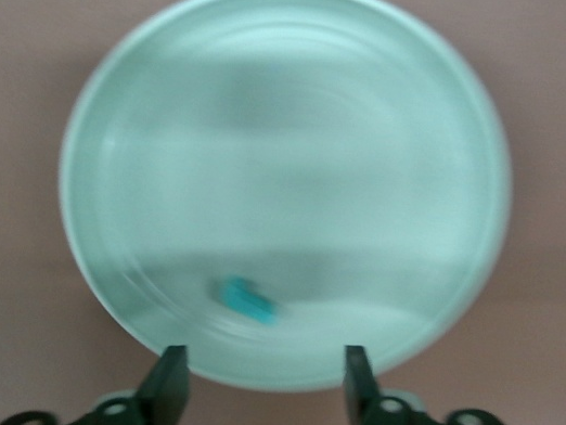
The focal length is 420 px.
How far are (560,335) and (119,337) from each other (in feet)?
0.86

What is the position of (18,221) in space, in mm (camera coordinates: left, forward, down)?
(135, 215, 5)

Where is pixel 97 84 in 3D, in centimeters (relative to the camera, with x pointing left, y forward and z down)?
(7.3, 16.6, -5.1)

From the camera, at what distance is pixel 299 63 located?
7.03 inches

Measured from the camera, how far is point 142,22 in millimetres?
179

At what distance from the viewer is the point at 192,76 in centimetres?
17.8

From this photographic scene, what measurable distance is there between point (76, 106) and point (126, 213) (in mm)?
54

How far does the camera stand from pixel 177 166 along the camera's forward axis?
0.20m

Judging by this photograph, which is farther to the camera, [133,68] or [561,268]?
[561,268]

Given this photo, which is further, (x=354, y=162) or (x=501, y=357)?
(x=501, y=357)

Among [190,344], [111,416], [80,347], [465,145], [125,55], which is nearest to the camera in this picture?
[111,416]

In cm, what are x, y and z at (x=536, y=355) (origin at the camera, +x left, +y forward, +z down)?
(-15.6, 25.5, 8.8)

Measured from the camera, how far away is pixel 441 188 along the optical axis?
198 millimetres

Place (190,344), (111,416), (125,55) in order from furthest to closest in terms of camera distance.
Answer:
(190,344), (125,55), (111,416)

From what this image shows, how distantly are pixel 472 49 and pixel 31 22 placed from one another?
0.632 feet

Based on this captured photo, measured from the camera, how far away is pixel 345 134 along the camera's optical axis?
19.3 centimetres

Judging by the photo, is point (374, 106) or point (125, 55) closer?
point (125, 55)

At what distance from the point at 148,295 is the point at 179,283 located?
0.054ft

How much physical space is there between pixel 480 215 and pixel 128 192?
165mm

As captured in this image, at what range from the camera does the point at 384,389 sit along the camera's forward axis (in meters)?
0.27

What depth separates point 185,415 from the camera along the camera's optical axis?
270 millimetres

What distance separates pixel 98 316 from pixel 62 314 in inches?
0.78

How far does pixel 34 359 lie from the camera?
250 millimetres
